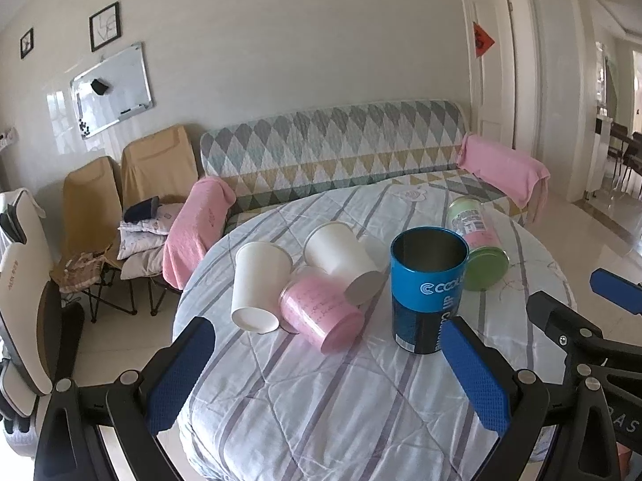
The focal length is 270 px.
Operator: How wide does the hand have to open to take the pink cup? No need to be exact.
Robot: 8 centimeters
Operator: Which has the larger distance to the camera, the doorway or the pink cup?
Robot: the doorway
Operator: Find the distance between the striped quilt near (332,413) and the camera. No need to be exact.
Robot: 20 centimeters
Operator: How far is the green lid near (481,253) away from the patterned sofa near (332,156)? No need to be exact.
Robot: 120 centimeters
